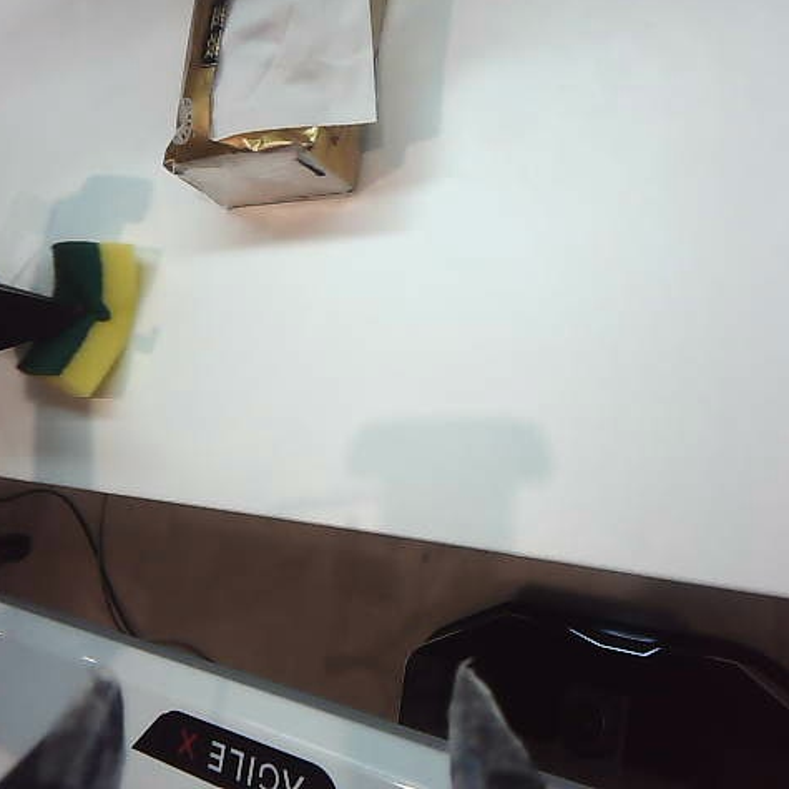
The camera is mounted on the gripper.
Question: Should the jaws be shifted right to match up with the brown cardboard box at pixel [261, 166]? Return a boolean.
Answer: false

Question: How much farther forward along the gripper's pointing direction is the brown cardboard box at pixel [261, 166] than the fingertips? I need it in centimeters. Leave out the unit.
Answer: 33.1

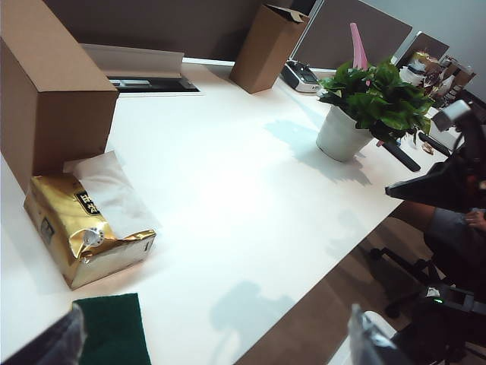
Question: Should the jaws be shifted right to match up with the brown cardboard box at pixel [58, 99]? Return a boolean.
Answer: false

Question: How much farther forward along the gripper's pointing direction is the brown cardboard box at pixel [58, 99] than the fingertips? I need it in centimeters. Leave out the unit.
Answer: 30.7

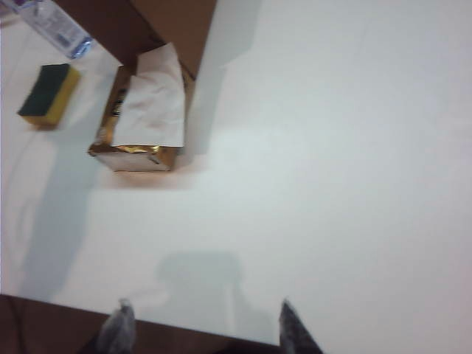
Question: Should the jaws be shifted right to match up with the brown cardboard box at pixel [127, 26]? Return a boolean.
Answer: false

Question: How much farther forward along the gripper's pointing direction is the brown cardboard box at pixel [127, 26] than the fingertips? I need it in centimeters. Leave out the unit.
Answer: 36.7

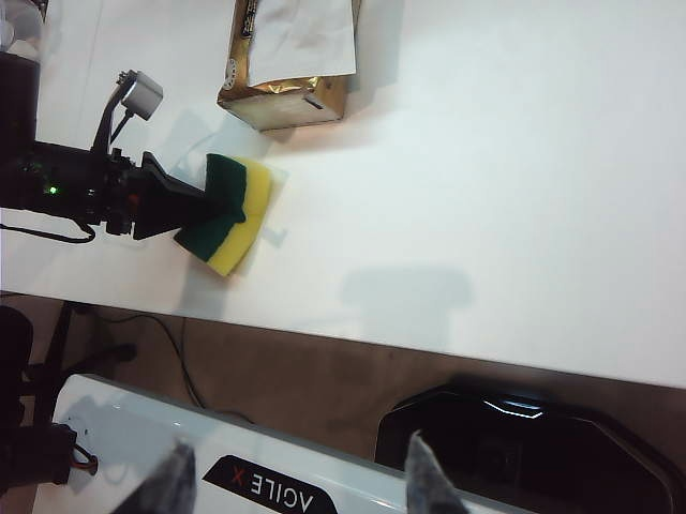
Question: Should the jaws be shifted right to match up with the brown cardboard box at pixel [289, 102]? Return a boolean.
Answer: false

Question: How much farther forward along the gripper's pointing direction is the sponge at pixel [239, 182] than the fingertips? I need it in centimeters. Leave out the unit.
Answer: 33.2

